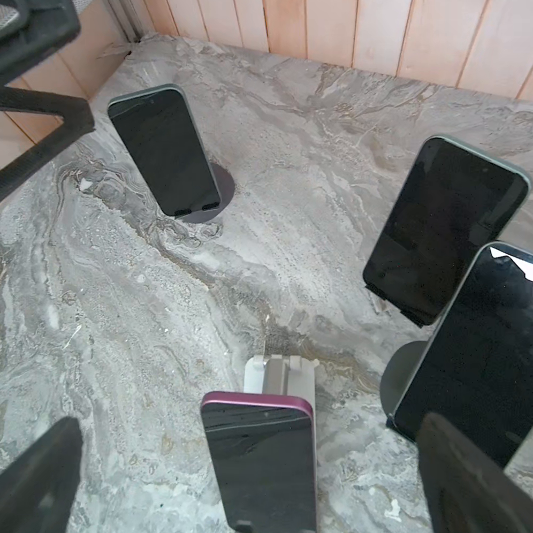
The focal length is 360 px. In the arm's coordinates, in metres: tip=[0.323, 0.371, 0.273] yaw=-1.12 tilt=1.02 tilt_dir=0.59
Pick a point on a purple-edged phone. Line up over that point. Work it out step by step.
Purple-edged phone: at (260, 436)
Going straight down, the gripper lands at: (299, 447)
Gap right in the image ≈ -0.024 m
Gap up in the image ≈ 0.006 m
Image right, in the arm's axes = (cos(yaw), sin(yaw)) = (cos(-1.12), sin(-1.12)) = (0.436, -0.900)
Image up, in the arm's axes = (-sin(yaw), cos(yaw)) = (0.900, 0.436)
Move = gap right · image right + gap up · image up = -0.024 · (0.436, -0.900) + 0.006 · (0.900, 0.436) = (-0.005, 0.024) m
Target = tip + move = (0.323, 0.371) + (-0.005, 0.024) = (0.318, 0.395) m
Length of the move = √((-0.005)² + 0.024²) = 0.025 m
Lined up already (within 0.02 m)? 0.025 ≥ 0.02, so no
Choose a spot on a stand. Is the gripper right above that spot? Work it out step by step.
Stand: at (196, 220)
Going straight down, the gripper lands at: (299, 447)
Gap right in the image ≈ -0.118 m
Gap up in the image ≈ 0.235 m
Image right, in the arm's axes = (cos(yaw), sin(yaw)) = (cos(-1.12), sin(-1.12)) = (0.436, -0.900)
Image up, in the arm's axes = (-sin(yaw), cos(yaw)) = (0.900, 0.436)
Move = gap right · image right + gap up · image up = -0.118 · (0.436, -0.900) + 0.235 · (0.900, 0.436) = (0.160, 0.209) m
Target = tip + move = (0.323, 0.371) + (0.160, 0.209) = (0.483, 0.580) m
Length of the move = √(0.160² + 0.209²) = 0.263 m
Lined up (within 0.02 m)? 0.263 ≥ 0.02, so no
